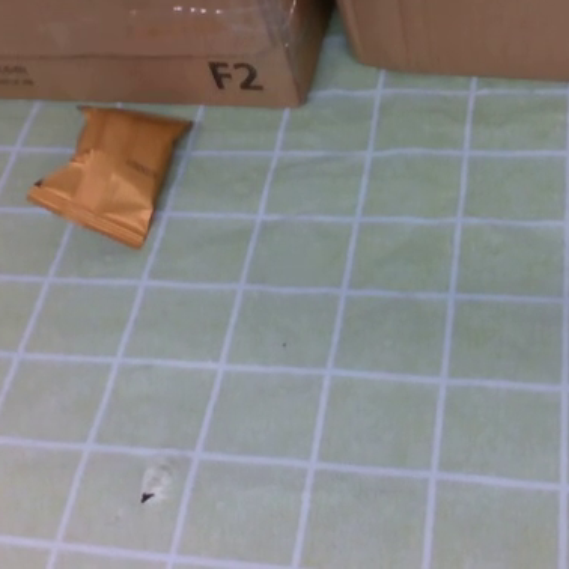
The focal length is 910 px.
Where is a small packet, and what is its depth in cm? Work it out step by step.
Pixel: (104, 191)
Edge pixels: (83, 226), (129, 110)
Size in pixels = √((129 − 83)² + (226 − 110)²) = 125 px
Real size ≈ 6.5 cm
Depth = focal length × real size / size in pixels = 910 × 6.5 / 125 = 47.3 cm
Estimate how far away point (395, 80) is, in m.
0.473
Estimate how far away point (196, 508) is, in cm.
35.5
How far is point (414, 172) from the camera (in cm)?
43.6
